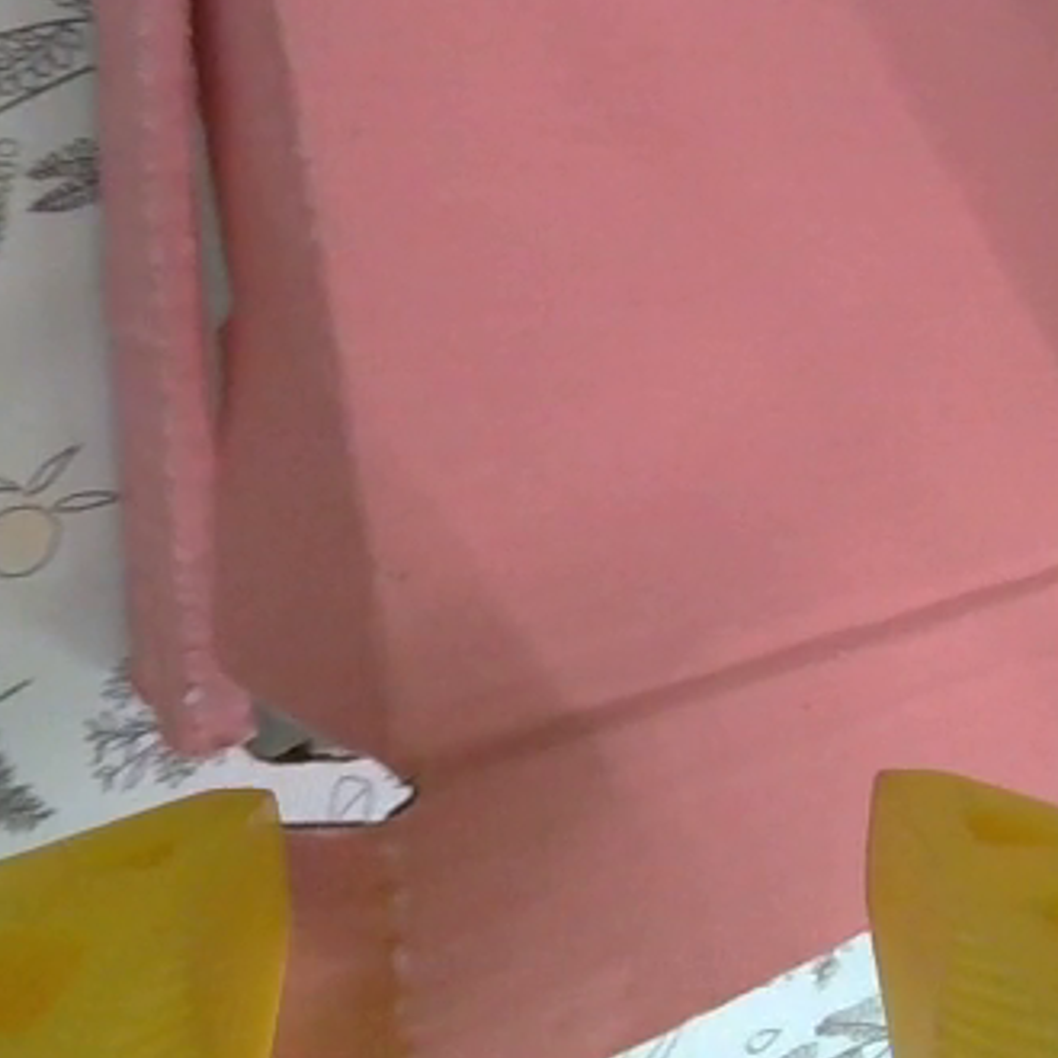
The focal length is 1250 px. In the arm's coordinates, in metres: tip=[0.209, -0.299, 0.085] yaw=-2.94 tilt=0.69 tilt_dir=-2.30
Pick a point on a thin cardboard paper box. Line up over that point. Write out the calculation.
Thin cardboard paper box: at (767, 65)
Going straight down, the gripper lands at: (482, 783)
Gap right in the picture: about 0.046 m
Gap up in the picture: about 0.066 m
Picture right, in the arm's axes = (cos(yaw), sin(yaw)) = (cos(-2.94), sin(-2.94)) = (-0.980, -0.200)
Picture up, in the arm's axes = (-sin(yaw), cos(yaw)) = (0.200, -0.980)
Move = gap right * picture right + gap up * picture up = 0.046 * (-0.980, -0.200) + 0.066 * (0.200, -0.980) = (-0.032, -0.074) m
Goal = tip + move = (0.209, -0.299) + (-0.032, -0.074) = (0.177, -0.373) m
Distance to move = sqrt((-0.032)^2 + (-0.074)^2) = 0.081 m
Lined up already (within 0.02 m)? 0.081 >= 0.02, so no
